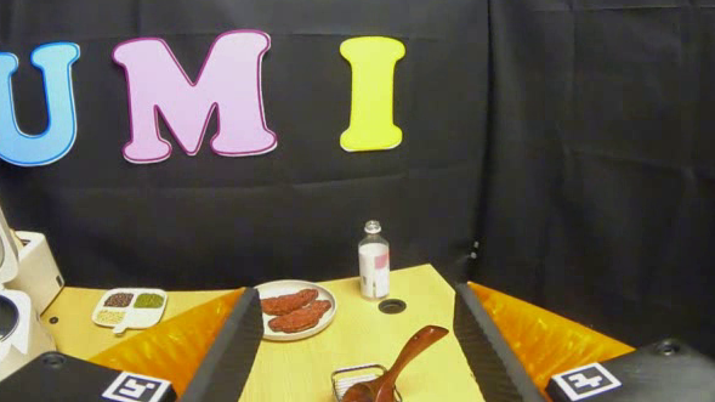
Q1. distance camera the surface at (84, 114)
Give it in metres.
A1. 0.710 meters.

Q2. Seen from the camera, which is farther off, the surface at (386, 7) or the surface at (68, 316)?
A2. The surface at (386, 7).

Q3. How far does the surface at (631, 13) lie from the point of view of this shot in metres?
A3. 0.667 meters.

Q4. Guess how far the surface at (277, 347) is from the lens. Give it in metres.
A4. 0.643 meters.

Q5. Would you say the surface at (294, 71) lies more than 1 meter from where the camera is? Return a boolean.
A5. False

Q6. What is the Euclidean distance between the surface at (631, 13) and the surface at (294, 71) in metres?
A6. 0.856 meters.

